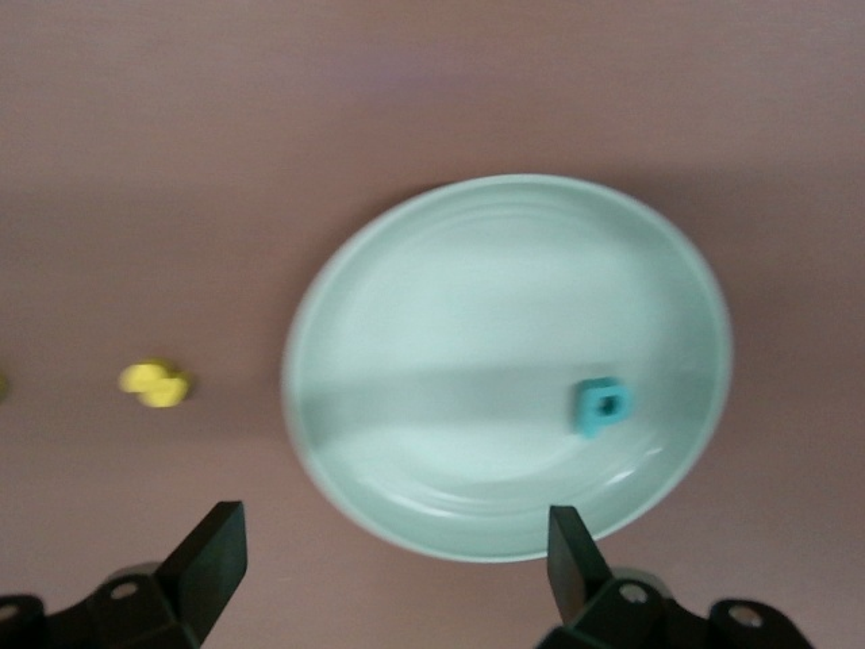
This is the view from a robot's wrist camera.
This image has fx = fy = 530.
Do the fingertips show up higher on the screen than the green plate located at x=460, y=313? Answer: No.
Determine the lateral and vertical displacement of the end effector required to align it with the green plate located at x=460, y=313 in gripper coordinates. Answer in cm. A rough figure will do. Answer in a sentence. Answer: It's 2 centimetres to the right and 6 centimetres up.
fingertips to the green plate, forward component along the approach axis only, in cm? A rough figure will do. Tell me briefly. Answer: About 9 centimetres.
